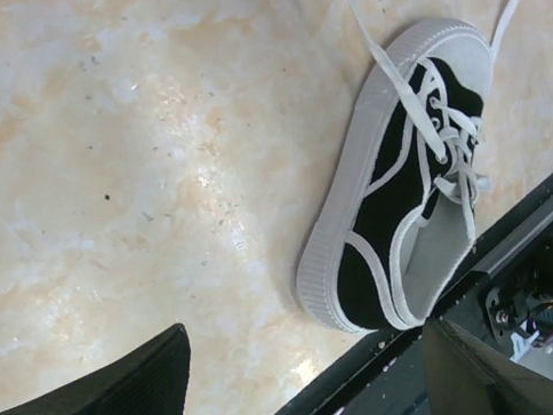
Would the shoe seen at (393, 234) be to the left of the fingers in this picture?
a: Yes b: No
b
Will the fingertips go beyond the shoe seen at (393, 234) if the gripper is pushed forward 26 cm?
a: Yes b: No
a
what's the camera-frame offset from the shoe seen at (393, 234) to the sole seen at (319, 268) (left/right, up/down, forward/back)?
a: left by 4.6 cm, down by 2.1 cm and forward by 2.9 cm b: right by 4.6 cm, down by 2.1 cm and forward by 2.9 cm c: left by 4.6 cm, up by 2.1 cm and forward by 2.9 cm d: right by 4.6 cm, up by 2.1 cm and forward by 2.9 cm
a
